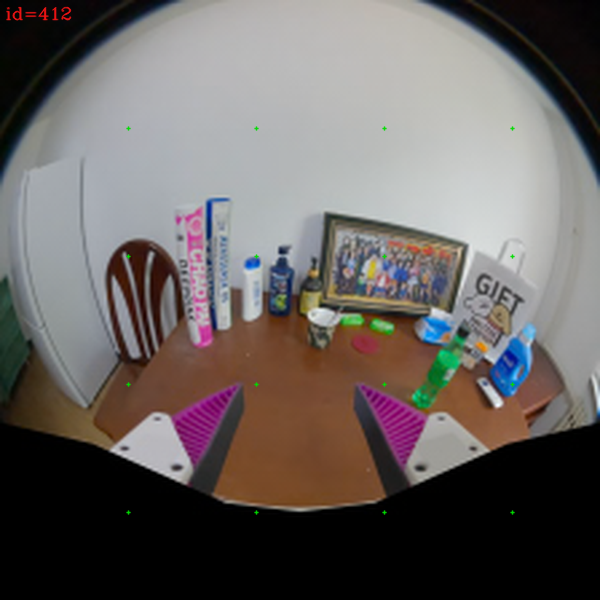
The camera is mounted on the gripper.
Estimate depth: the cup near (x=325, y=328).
About 64.5 cm.
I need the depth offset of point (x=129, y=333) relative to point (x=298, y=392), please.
About 35.7 cm.
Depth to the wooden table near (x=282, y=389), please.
About 54.4 cm.
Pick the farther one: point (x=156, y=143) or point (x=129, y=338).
Point (x=129, y=338).
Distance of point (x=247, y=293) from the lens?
About 73.2 cm.
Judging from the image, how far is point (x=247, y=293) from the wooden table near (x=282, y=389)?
About 32.9 cm.
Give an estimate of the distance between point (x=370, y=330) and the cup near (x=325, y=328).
About 24.0 cm.
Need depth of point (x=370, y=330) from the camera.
About 80.0 cm.
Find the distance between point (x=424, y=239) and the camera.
About 79.2 cm.
